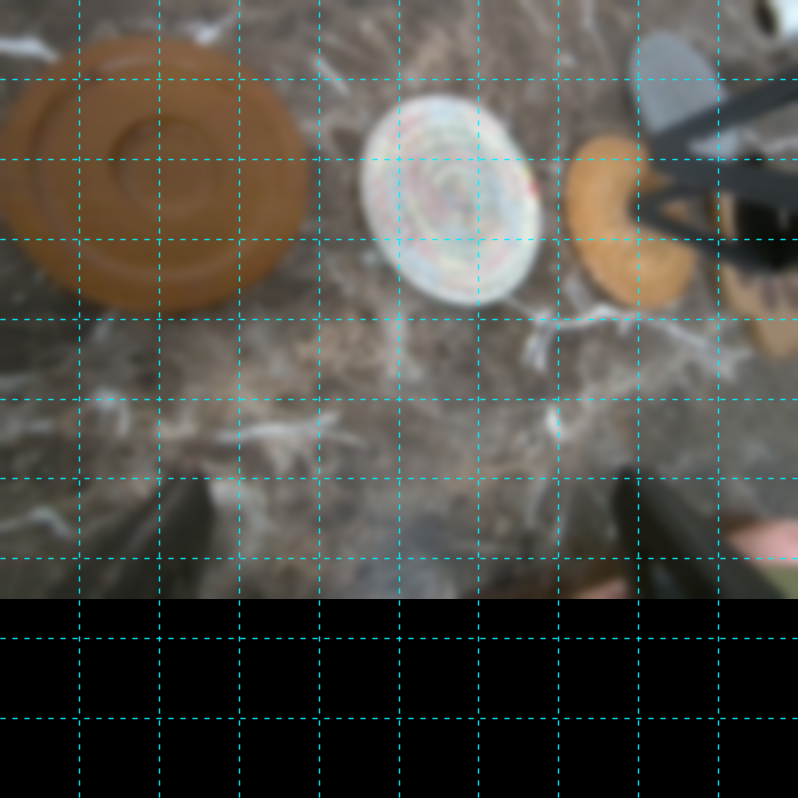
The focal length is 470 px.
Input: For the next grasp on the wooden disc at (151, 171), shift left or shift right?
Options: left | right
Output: left
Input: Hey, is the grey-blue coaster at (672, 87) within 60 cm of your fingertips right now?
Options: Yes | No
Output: Yes
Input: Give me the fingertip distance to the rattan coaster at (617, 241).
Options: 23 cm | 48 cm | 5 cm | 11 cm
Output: 23 cm
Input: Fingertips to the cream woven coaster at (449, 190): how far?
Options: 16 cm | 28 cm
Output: 16 cm
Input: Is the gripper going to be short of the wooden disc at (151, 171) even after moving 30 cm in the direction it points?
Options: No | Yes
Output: No
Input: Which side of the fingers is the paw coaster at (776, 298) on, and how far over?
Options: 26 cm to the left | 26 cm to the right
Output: 26 cm to the right
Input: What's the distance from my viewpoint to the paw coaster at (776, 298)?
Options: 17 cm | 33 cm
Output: 33 cm
